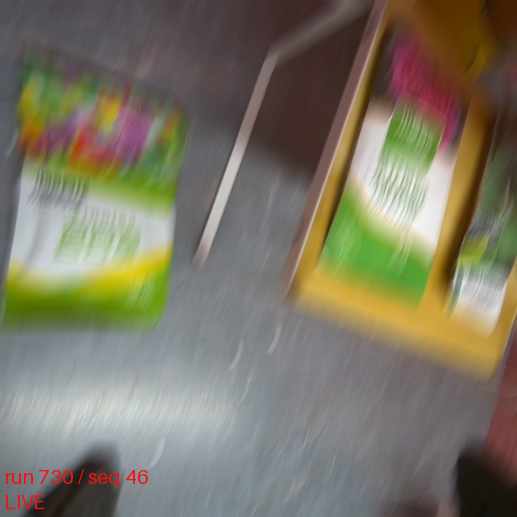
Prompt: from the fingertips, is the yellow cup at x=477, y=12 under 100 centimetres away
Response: Yes.

